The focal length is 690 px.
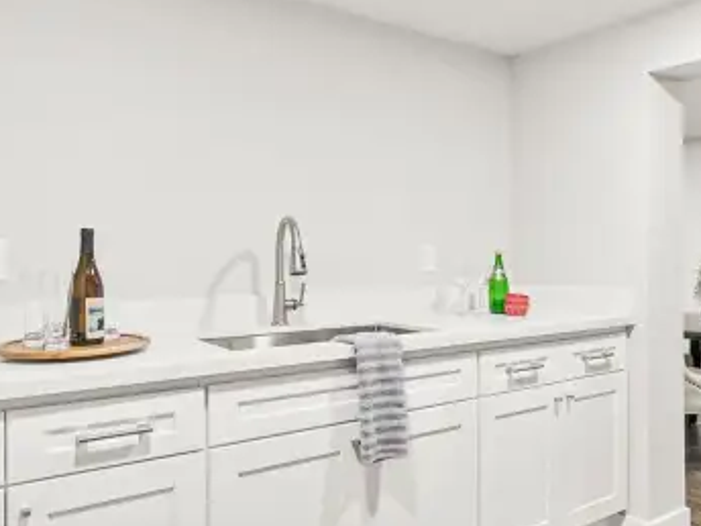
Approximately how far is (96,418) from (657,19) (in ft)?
7.80

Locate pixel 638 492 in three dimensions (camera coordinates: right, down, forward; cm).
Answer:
(115, 91, 268)

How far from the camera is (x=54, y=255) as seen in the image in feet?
6.90

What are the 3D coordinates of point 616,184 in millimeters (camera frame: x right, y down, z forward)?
(1075, -316, 2725)

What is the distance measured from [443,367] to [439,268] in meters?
0.89

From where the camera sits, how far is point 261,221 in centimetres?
250

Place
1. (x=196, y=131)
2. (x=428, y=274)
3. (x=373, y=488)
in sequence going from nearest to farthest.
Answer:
(x=373, y=488) → (x=196, y=131) → (x=428, y=274)

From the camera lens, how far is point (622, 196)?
2703mm

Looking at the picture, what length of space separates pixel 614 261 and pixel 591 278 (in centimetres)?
13

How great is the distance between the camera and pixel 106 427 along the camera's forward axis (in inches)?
62.0

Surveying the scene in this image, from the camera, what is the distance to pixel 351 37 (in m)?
2.73

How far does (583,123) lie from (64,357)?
86.3 inches

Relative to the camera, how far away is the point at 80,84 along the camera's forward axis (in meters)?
2.17

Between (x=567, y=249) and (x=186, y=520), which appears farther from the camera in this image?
(x=567, y=249)

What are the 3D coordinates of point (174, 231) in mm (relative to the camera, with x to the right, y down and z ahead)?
(-565, -102, 2308)

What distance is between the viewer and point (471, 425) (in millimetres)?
2214

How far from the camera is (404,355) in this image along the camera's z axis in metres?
2.06

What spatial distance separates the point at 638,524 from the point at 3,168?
2.56m

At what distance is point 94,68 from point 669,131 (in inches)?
82.5

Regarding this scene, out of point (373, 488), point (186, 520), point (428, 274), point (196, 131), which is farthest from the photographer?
point (428, 274)

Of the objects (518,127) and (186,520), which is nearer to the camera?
(186,520)

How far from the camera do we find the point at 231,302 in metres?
2.39

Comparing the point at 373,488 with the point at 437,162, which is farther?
the point at 437,162
